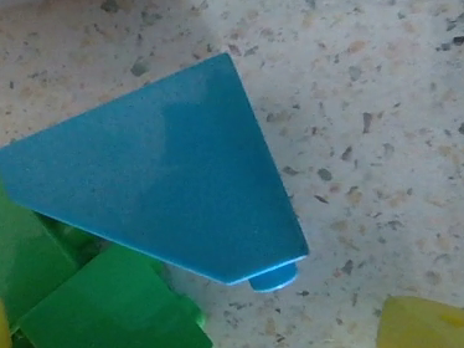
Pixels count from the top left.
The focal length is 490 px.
In the image from the wrist camera, what shift lines the gripper up on the long light blue lego? A rough figure will do.
0 inches left, 1 inch up
